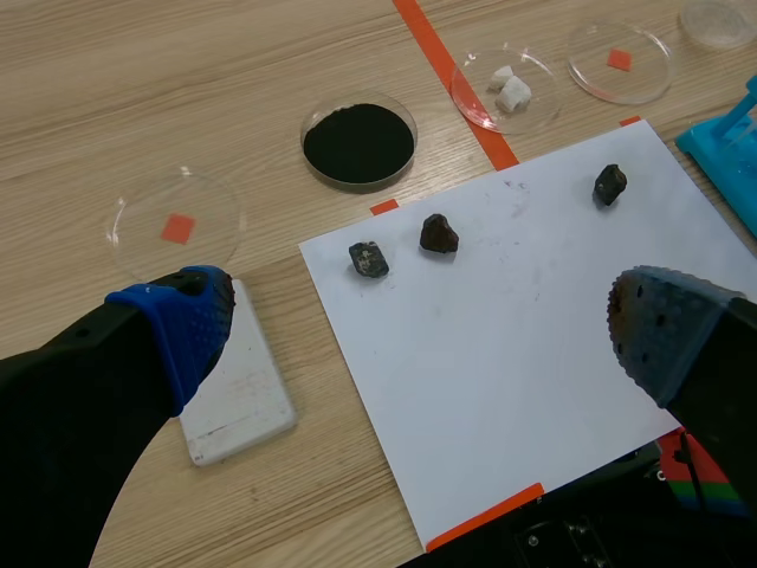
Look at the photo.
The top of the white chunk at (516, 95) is 16 mm above the table.
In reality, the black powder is 84 mm wide.
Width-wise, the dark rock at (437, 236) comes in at 23 mm.
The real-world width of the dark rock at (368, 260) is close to 20 mm.
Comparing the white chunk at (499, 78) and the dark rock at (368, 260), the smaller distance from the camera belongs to the dark rock.
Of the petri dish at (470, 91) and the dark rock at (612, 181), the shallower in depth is the dark rock.
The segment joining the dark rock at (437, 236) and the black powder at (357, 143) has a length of 104 mm.
